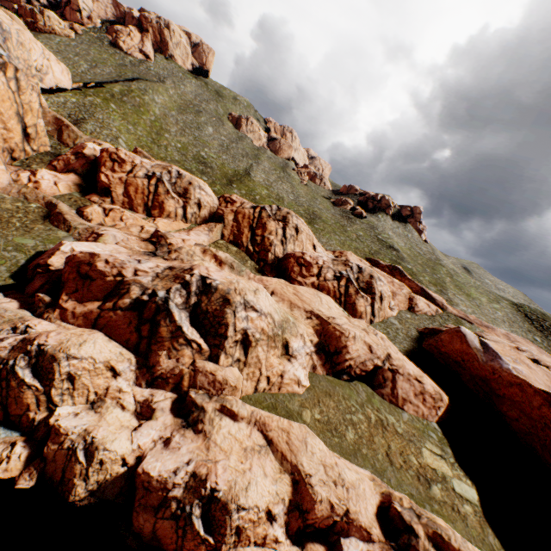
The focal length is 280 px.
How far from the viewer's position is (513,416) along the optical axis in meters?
28.4

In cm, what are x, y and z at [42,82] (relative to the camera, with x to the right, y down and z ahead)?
(-4353, -3613, 5150)

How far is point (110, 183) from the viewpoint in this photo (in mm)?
37625

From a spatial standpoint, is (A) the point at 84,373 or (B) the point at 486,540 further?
(B) the point at 486,540

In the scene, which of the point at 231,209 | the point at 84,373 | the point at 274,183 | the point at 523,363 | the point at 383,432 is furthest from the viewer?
the point at 274,183

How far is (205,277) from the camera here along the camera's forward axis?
21469mm

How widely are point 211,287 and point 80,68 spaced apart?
8675cm

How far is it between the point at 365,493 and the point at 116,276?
22093mm

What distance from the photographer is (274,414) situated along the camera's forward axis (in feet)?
62.3

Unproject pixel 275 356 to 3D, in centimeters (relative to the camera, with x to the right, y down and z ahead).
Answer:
(-4, 688, 2330)

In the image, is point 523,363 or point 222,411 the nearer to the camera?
point 222,411

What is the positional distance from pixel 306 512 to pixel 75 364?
50.4 feet

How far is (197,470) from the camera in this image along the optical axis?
1408 cm

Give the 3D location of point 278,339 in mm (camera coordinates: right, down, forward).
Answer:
(251, 5347, 22969)

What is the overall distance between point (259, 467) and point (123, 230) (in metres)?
30.4

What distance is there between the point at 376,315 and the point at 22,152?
5362 cm

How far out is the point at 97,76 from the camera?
72.3m

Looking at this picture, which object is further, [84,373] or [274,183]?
[274,183]

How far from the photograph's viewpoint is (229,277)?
23.5 m

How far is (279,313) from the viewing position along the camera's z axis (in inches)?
969

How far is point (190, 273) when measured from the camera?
70.6 feet

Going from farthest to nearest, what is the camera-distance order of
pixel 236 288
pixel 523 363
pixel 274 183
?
pixel 274 183 → pixel 523 363 → pixel 236 288

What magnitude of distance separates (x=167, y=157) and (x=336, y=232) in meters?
41.3
